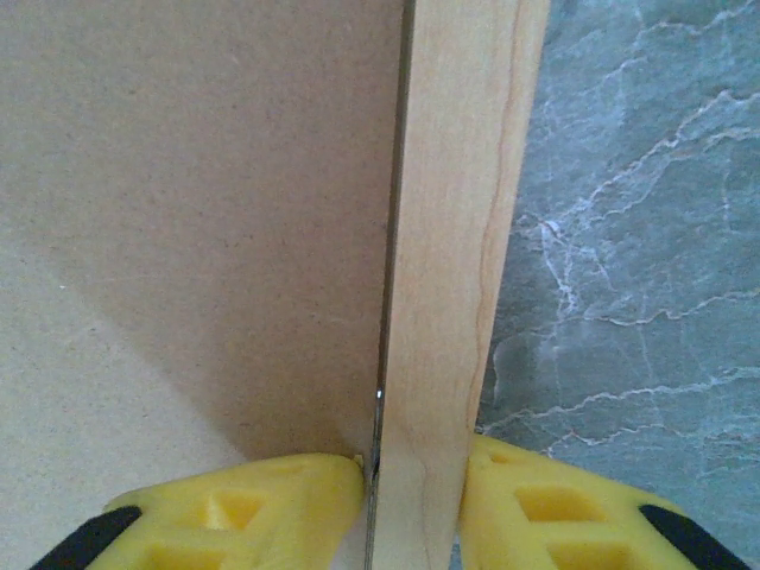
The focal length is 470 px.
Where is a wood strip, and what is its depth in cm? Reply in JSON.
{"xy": [476, 50], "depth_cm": 5.4}
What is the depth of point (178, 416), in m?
0.082
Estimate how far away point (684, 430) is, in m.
0.094
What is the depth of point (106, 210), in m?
0.067
